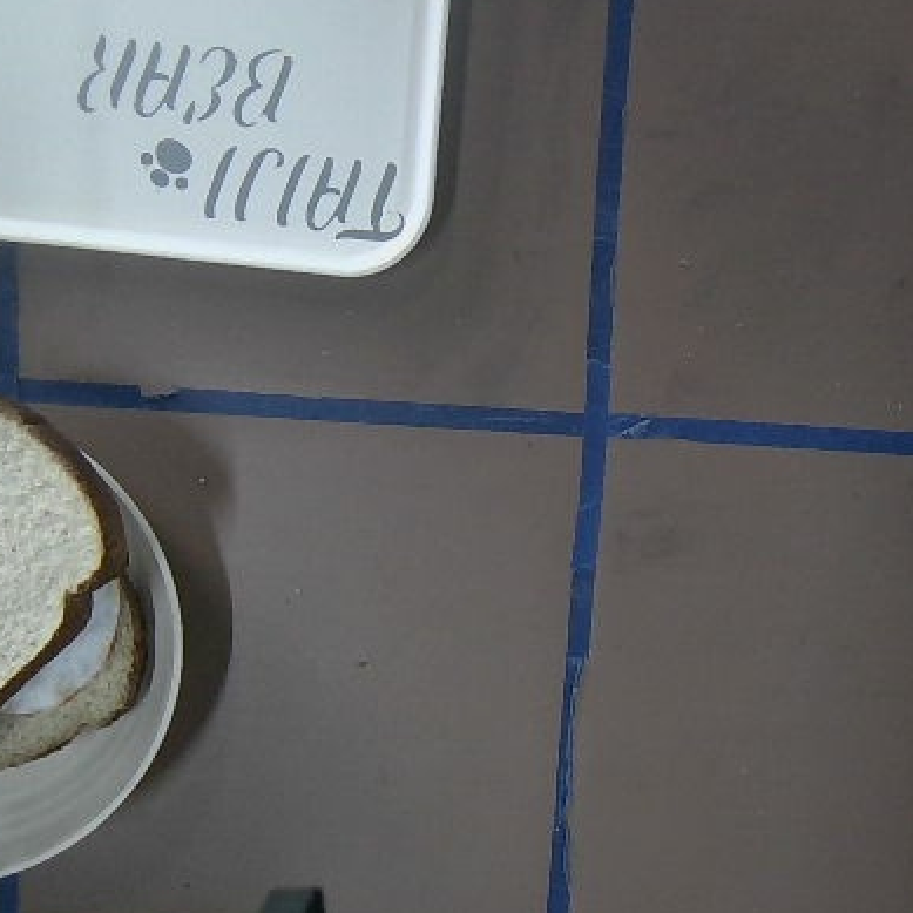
What's the approach-axis offset to the plate @ (26, 827) from the fingertips?
292 millimeters
quick check: the plate @ (26, 827) left or right of the tool tip
left
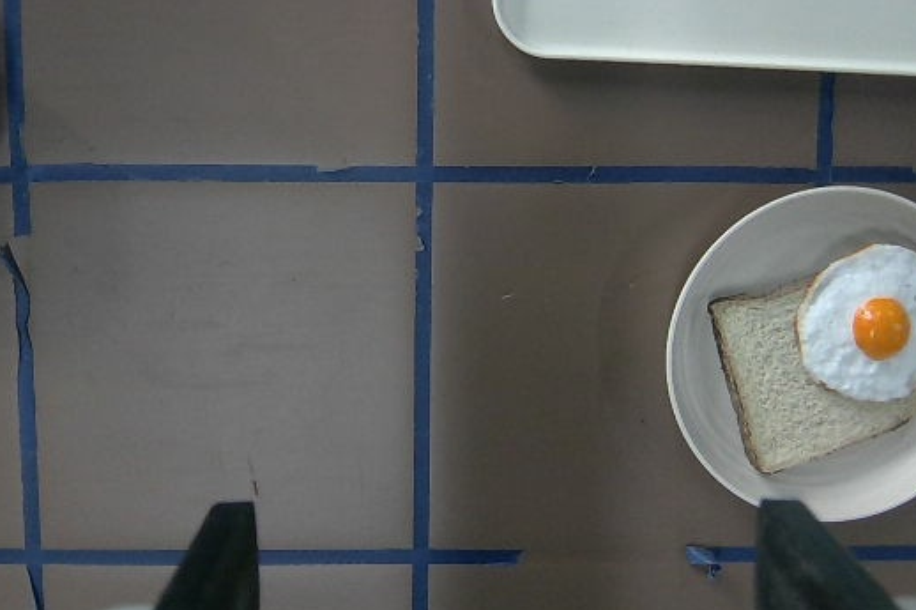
What's the approach-axis offset to the plate @ (697, 386) from the fingertips?
327 millimeters
quick check: the plate @ (697, 386) left or right of the tool tip
right
